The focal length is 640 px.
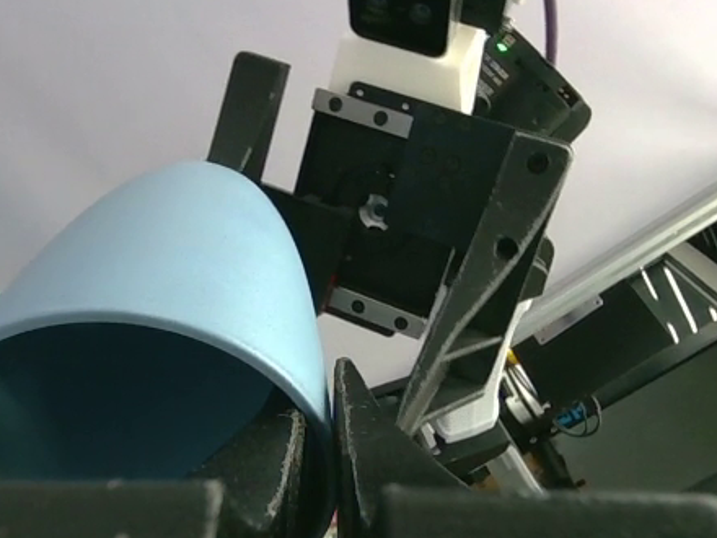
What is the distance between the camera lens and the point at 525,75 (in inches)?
12.09

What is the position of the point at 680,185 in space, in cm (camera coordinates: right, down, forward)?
(41.2, -10.7, 83.5)

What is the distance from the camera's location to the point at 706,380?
16.897 feet

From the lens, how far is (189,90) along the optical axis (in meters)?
0.68

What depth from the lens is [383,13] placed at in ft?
0.81

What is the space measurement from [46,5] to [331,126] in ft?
1.62

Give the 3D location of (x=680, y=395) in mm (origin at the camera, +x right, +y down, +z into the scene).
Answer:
(2578, 1015, 5175)

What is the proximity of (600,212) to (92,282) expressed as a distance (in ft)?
2.67

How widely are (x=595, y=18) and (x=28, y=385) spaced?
2.391 feet

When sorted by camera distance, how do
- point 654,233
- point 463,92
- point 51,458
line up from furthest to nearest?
point 654,233, point 463,92, point 51,458

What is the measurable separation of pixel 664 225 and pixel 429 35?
70.7 centimetres

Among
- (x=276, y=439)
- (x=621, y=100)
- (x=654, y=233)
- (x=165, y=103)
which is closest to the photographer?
(x=276, y=439)

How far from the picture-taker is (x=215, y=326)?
9.9 centimetres

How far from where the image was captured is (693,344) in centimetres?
535.6

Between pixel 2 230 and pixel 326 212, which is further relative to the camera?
pixel 2 230

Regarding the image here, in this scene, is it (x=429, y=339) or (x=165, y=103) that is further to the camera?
(x=165, y=103)

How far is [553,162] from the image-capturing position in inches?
8.93

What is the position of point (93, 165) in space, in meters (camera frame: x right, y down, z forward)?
(-0.292, -0.114, 0.696)

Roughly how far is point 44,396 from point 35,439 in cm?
1.0

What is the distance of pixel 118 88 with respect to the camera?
662 mm

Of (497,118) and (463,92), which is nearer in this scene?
(463,92)

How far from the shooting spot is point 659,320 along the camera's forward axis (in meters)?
0.96

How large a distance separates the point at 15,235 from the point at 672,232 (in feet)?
2.66
